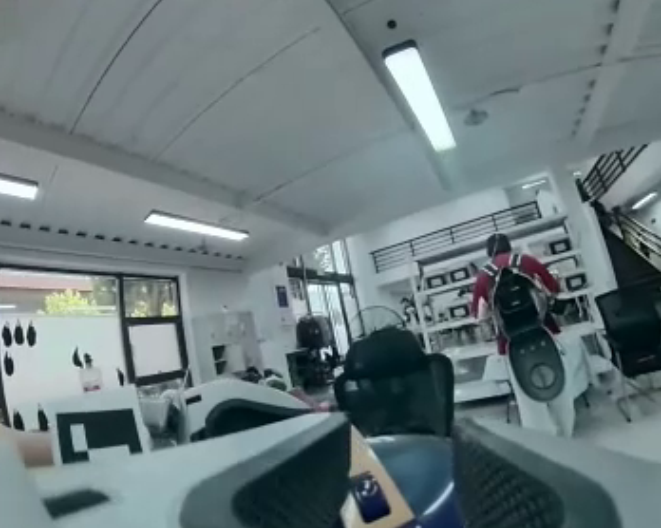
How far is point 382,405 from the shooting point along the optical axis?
1084 millimetres

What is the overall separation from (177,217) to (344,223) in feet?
7.463

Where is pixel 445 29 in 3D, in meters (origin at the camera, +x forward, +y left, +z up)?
(1.472, -0.645, 1.541)

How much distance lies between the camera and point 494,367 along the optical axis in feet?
7.160

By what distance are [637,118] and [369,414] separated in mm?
4386

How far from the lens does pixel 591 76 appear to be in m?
1.657

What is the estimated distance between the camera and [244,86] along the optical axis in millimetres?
1850

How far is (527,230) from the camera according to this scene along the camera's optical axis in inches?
108.90

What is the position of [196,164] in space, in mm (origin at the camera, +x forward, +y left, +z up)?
(2588, 1247, 903)

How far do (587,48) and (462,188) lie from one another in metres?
2.172

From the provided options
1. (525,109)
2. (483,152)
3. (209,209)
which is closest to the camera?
(525,109)

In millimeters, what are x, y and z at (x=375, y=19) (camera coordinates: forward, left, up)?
(1434, -183, 1464)

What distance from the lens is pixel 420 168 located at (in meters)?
3.191

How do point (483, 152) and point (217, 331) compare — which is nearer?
point (483, 152)

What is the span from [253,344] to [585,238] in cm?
491.5

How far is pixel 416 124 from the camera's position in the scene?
7.792 ft

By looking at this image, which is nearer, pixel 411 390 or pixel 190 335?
pixel 411 390

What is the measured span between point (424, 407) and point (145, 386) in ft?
14.060

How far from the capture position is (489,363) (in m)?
2.235

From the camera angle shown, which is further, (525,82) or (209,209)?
(209,209)

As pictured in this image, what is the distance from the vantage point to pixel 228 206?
10.360 feet

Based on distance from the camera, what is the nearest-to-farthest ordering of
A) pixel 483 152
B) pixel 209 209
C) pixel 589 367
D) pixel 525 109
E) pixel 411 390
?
1. pixel 411 390
2. pixel 589 367
3. pixel 525 109
4. pixel 483 152
5. pixel 209 209

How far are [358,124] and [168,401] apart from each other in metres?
2.566
